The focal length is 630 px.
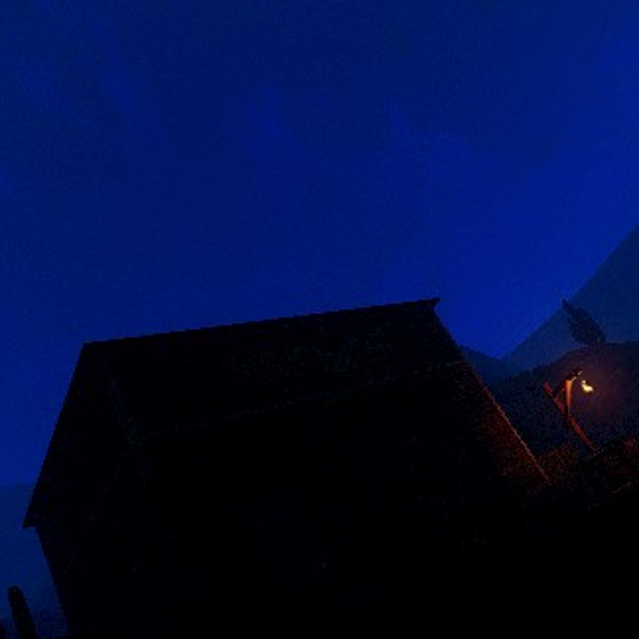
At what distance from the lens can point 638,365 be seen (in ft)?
113

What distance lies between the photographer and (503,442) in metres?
16.5

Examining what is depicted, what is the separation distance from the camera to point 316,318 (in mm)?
16011

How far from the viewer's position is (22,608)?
1529cm

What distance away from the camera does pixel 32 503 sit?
55.4 feet

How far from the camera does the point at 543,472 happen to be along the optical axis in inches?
647

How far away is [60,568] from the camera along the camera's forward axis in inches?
650

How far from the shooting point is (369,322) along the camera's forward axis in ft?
56.4
